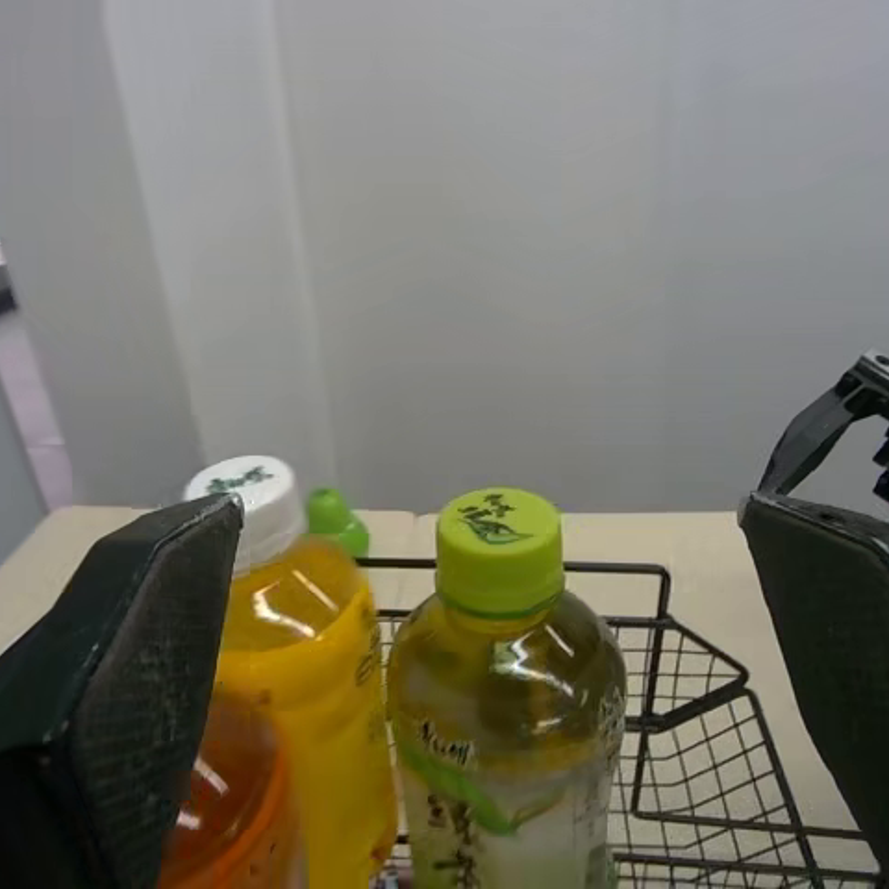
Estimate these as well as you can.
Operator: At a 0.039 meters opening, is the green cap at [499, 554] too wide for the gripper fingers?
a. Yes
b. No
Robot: b. No
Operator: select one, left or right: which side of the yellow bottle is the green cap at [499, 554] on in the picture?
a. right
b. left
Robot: a. right
